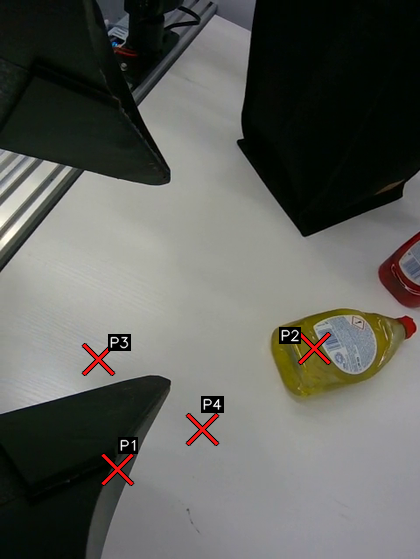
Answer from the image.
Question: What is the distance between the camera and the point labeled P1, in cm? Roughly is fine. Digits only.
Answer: 9

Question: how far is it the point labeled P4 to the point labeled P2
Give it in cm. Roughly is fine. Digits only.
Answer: 15

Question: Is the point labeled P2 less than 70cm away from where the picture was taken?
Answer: yes

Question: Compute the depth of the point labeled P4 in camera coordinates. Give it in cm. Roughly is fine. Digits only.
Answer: 37

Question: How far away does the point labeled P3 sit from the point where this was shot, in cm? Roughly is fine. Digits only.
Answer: 37

